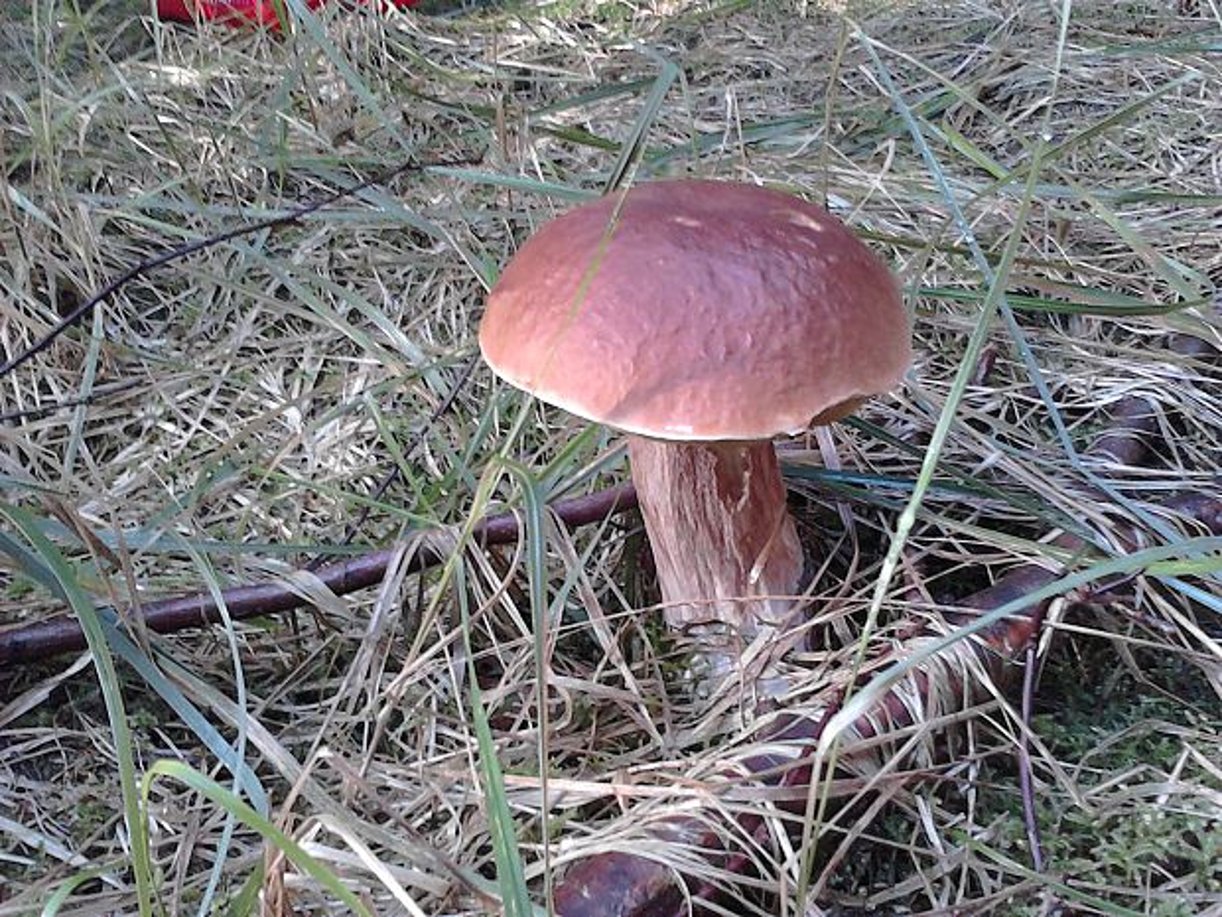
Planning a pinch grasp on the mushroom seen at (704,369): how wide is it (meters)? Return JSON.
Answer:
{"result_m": 0.121}
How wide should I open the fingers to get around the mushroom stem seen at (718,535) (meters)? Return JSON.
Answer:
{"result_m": 0.043}
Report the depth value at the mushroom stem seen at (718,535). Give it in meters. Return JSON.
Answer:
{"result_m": 0.489}
